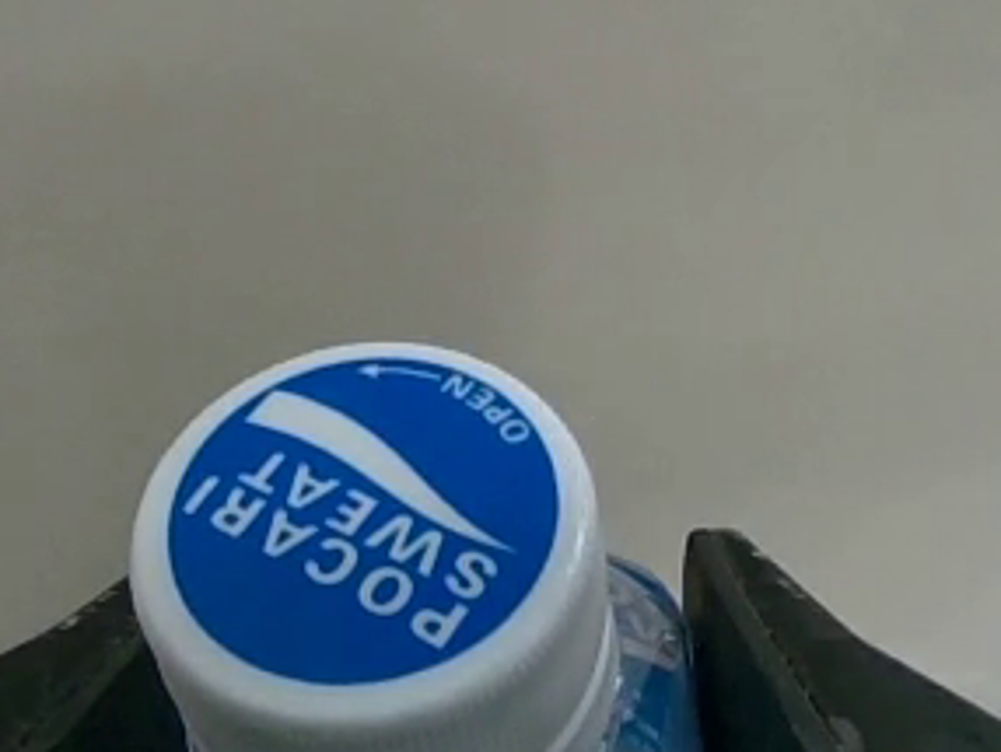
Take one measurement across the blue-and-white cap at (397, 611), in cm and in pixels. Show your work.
Real size ~ 3.1 cm
Opposite edges: (155, 654), (603, 575)
Size in the image = sqrt((603 - 155)**2 + (654 - 575)**2) = 455 px
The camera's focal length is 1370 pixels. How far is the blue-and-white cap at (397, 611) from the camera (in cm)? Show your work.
Depth = focal length * real size / size in the image = 1370 * 3.1 / 455 = 9.3 cm
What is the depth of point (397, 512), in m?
0.10
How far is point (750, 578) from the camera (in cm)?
12.4
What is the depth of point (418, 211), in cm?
40.6
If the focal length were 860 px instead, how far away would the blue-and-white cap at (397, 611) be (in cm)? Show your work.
Depth = focal length * real size / size in the image = 860 * 3.1 / 455 = 5.9 cm
